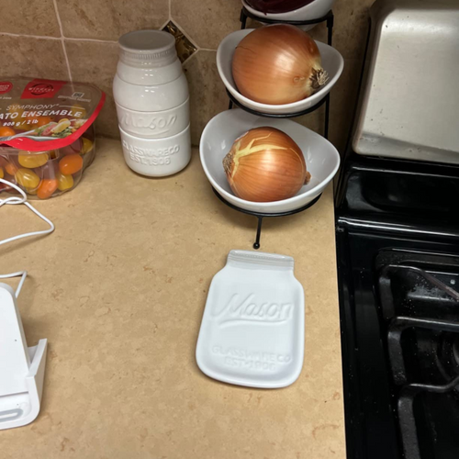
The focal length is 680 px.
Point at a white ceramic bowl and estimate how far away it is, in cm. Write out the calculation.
Position in the image: (247, 121)
Edge pixels: (201, 143), (335, 173)
Size in the image = sqrt((335 - 201)**2 + (173 - 143)**2) = 137 px
Physical size ~ 15.2 cm
Distance = focal length * physical size / size in the image = 680 * 15.2 / 137 = 75.4 cm
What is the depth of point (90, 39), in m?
0.783
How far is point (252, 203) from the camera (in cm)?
68.5
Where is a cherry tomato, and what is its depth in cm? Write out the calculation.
Position in the image: (32, 160)
Edge pixels: (17, 160), (49, 158)
Size in the image = sqrt((49 - 17)**2 + (160 - 158)**2) = 32 px
Physical size ~ 3.4 cm
Distance = focal length * physical size / size in the image = 680 * 3.4 / 32 = 72.2 cm
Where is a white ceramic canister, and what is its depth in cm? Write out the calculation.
Position in the image: (151, 104)
Edge pixels: (144, 30), (161, 175)
Size in the image = sqrt((161 - 144)**2 + (175 - 30)**2) = 146 px
Physical size ~ 16.0 cm
Distance = focal length * physical size / size in the image = 680 * 16.0 / 146 = 74.5 cm
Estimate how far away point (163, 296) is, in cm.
68.6
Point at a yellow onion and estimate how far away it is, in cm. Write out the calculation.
Position in the image: (277, 65)
Edge pixels: (232, 63), (326, 72)
Size in the image = sqrt((326 - 232)**2 + (72 - 63)**2) = 94 px
Physical size ~ 9.1 cm
Distance = focal length * physical size / size in the image = 680 * 9.1 / 94 = 65.8 cm
